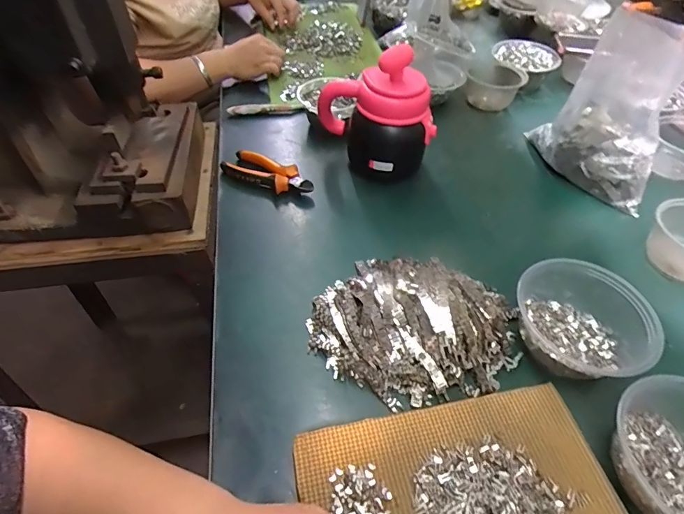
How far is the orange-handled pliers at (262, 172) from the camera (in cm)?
61.1
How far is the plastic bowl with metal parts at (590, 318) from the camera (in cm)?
42.6
